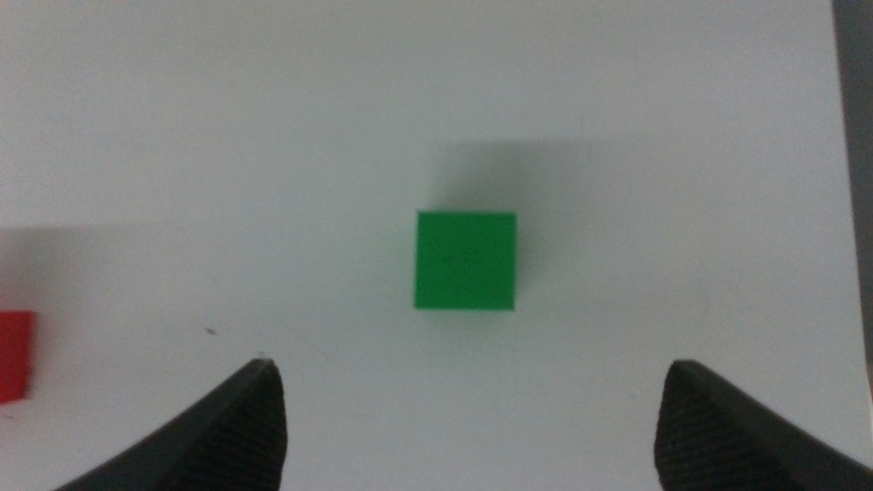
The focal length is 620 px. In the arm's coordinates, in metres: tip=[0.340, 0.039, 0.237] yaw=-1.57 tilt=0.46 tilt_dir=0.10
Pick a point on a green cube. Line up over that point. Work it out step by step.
Green cube: pixel (465, 253)
Where the gripper would land: (469, 341)
Gap right in the picture ≈ -0.002 m
Gap up in the picture ≈ 0.046 m
Picture right, in the arm's axes = (cos(yaw), sin(yaw)) = (cos(-1.57), sin(-1.57)) = (0.001, -1.000)
Picture up, in the arm's axes = (-sin(yaw), cos(yaw)) = (1.000, 0.001)
Move = gap right × picture right + gap up × picture up = -0.002 × (0.001, -1.000) + 0.046 × (1.000, 0.001) = (0.046, 0.002) m
New position = tip + move = (0.340, 0.039) + (0.046, 0.002) = (0.386, 0.041) m
Length of the move = √(0.046² + 0.002²) = 0.046 m
Lined up to begin with (within 0.02 m)? 0.046 ≥ 0.02, so no
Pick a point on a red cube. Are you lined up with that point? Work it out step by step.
Red cube: pixel (17, 321)
Where the gripper would land: (469, 341)
Gap right in the picture ≈ -0.242 m
Gap up in the picture ≈ 0.010 m
Picture right, in the arm's axes = (cos(yaw), sin(yaw)) = (cos(-1.57), sin(-1.57)) = (0.001, -1.000)
Picture up, in the arm's axes = (-sin(yaw), cos(yaw)) = (1.000, 0.001)
Move = gap right × picture right + gap up × picture up = -0.242 × (0.001, -1.000) + 0.010 × (1.000, 0.001) = (0.010, 0.242) m
New position = tip + move = (0.340, 0.039) + (0.010, 0.242) = (0.350, 0.281) m
Length of the move = √(0.010² + 0.242²) = 0.242 m
Lined up (within 0.02 m)? 0.242 ≥ 0.02, so no
